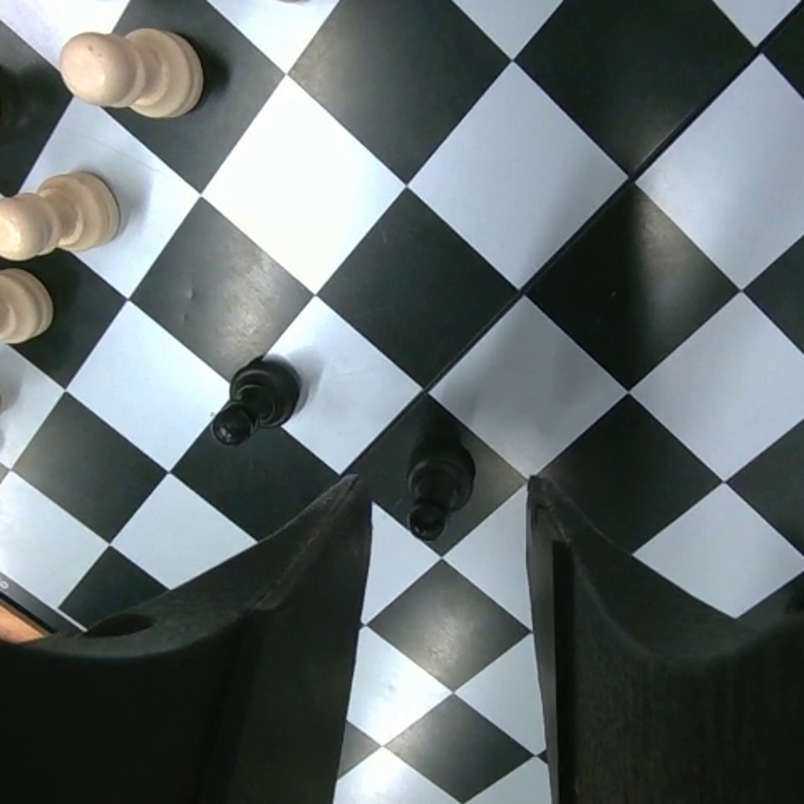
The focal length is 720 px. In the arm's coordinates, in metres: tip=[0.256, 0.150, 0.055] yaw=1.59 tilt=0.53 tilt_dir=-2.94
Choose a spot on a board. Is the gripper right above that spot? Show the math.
Board: pixel (642, 250)
Spot straight below the gripper: (457, 459)
Gap right in the picture ≈ 0.039 m
Gap up in the picture ≈ 0.047 m
Picture right, in the arm's axes = (cos(yaw), sin(yaw)) = (cos(1.59), sin(1.59)) = (-0.019, 1.000)
Picture up, in the arm's axes = (-sin(yaw), cos(yaw)) = (-1.000, -0.019)
Move = gap right × picture right + gap up × picture up = 0.039 × (-0.019, 1.000) + 0.047 × (-1.000, -0.019) = (-0.048, 0.038) m
Target = tip + move = (0.256, 0.150) + (-0.048, 0.038) = (0.208, 0.188) m
Length of the move = √((-0.048)² + 0.038²) = 0.061 m
Lined up (within 0.02 m)? 0.061 ≥ 0.02, so no
